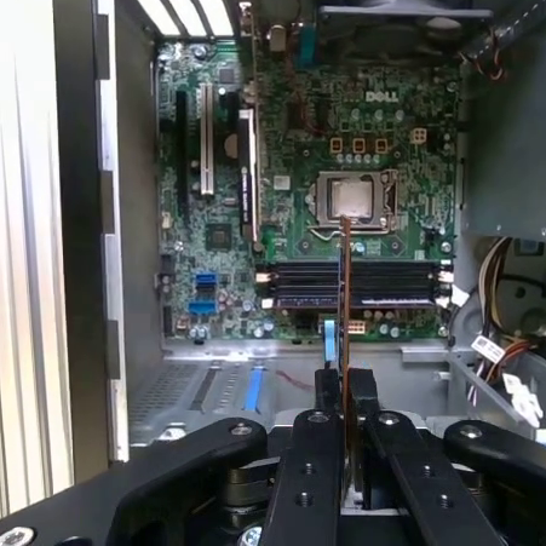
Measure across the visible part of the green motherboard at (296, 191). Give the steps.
Physical size ≈ 24.2 cm
Edge pixels: (161, 191), (454, 191)
Apparent size = 454 − 161 = 293 px
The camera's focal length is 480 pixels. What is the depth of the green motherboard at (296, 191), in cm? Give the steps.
Distance = focal length × physical size / apparent size = 480 × 24.2 / 293 = 39.6 cm
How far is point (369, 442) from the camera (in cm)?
11.5
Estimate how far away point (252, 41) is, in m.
0.363
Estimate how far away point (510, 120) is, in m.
0.317
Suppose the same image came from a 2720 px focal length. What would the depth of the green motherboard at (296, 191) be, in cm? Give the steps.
Distance = focal length × physical size / apparent size = 2720 × 24.2 / 293 = 224.7 cm
